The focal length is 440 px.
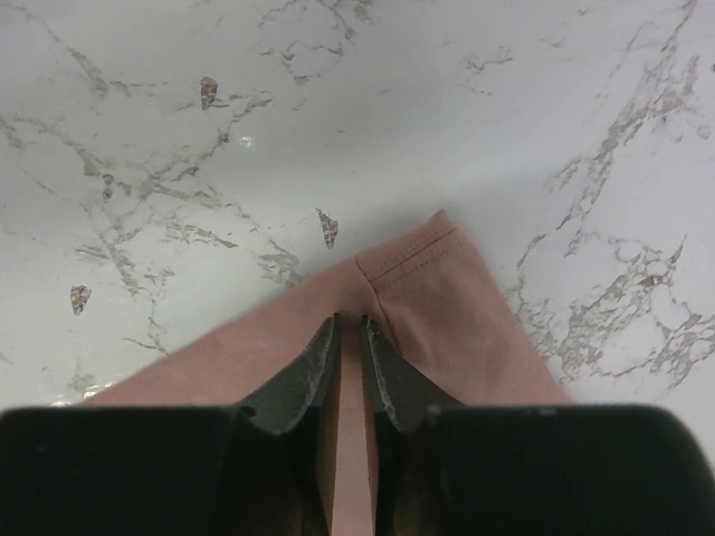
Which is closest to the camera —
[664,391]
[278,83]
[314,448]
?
[314,448]

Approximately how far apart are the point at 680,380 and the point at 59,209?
262 millimetres

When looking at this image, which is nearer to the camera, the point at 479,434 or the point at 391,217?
the point at 479,434

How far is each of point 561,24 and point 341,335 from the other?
0.143 meters

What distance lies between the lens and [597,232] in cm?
17.8

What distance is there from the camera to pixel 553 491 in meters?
0.030

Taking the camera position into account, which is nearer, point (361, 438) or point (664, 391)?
point (361, 438)

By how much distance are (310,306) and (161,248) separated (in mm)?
57

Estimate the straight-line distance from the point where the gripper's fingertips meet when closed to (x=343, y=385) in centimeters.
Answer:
2.6

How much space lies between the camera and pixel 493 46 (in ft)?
0.529

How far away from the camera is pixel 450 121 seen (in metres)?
0.163

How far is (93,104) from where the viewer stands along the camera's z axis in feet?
0.476

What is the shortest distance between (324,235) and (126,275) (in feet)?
0.236

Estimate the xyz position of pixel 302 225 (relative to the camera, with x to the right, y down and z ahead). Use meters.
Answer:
(-0.020, -0.016, 0.161)

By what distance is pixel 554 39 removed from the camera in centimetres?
16.4

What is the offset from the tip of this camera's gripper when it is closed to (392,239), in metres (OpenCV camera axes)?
(0.015, -0.031, 0.005)

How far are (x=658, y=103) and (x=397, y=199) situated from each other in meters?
0.114

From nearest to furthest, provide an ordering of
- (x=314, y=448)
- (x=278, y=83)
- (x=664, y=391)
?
(x=314, y=448) < (x=278, y=83) < (x=664, y=391)

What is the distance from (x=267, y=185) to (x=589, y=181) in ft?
0.416

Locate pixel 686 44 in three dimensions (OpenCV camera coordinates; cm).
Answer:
(13.1, -8.9, 17.2)

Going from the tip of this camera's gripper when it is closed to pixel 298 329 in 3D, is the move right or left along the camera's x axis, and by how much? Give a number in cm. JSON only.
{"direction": "left", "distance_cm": 1.9}

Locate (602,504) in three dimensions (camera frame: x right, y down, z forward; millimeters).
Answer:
(17, 16, 29)

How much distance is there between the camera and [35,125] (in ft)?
0.471

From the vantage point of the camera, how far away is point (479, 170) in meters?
0.167

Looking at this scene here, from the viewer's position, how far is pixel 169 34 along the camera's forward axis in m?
0.145

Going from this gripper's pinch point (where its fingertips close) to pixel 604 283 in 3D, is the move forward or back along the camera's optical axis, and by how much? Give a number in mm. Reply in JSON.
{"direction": "forward", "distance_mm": 33}
